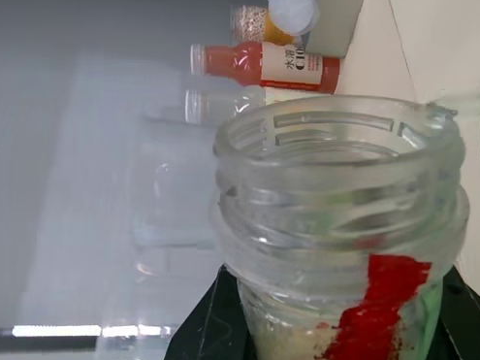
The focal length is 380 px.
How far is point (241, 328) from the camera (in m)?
0.062
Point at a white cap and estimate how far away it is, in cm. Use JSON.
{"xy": [293, 5], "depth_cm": 41.2}
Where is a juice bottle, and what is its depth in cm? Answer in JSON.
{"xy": [267, 64], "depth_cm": 48.7}
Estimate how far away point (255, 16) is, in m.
0.541
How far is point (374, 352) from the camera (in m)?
0.057
